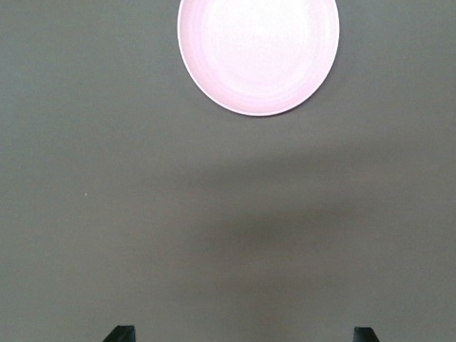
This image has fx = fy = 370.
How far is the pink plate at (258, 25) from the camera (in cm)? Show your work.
True span ≈ 19.5 cm
Opposite edges: (179, 39), (337, 39)
Span in pixels = 337 − 179 = 158 px
Depth = focal length × true span ÷ span in pixels = 370 × 19.5 ÷ 158 = 45.7 cm
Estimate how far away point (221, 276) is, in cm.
57.4
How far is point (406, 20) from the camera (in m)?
0.459
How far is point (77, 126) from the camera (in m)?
0.510
